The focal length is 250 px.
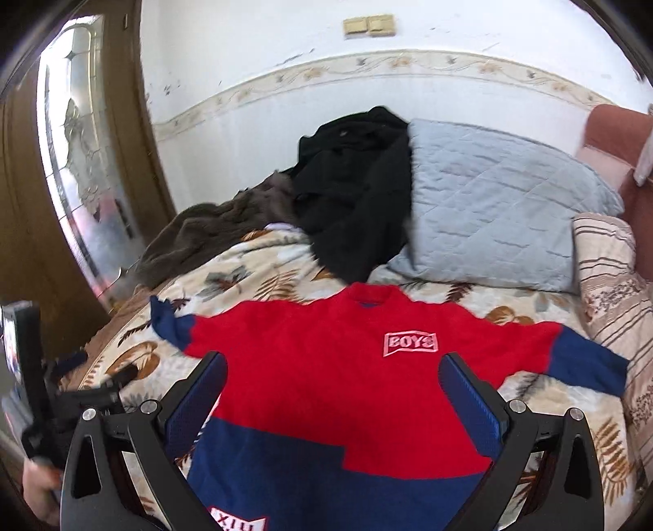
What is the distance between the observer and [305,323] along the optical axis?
0.43 meters

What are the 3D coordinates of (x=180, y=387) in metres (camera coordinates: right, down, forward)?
(-0.055, 0.039, 0.073)

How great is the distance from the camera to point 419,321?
40.5 centimetres

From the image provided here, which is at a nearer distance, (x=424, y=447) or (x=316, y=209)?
(x=424, y=447)

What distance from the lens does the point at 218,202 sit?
1.07 meters

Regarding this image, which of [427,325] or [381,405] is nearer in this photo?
[381,405]

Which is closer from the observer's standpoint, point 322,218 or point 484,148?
point 484,148

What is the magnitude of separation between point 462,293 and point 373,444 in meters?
0.35

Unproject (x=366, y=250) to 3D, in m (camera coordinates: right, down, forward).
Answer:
(0.071, -0.058, 0.498)

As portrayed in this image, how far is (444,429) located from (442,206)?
400 mm

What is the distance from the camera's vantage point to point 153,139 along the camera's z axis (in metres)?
0.81

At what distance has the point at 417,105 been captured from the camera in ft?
2.03

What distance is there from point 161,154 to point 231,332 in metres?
1.05

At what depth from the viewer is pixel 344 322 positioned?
0.43 metres

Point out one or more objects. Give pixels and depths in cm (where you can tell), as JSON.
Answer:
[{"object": "brown fleece", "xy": [212, 228], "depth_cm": 69.2}, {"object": "grey quilted pillow", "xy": [490, 204], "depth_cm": 42.4}, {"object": "striped pillow", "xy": [608, 261]}, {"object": "black garment", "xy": [355, 192], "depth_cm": 53.7}]

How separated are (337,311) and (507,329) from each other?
0.30 meters

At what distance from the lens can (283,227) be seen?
68.8 cm

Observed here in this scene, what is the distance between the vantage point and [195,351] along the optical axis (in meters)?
0.40
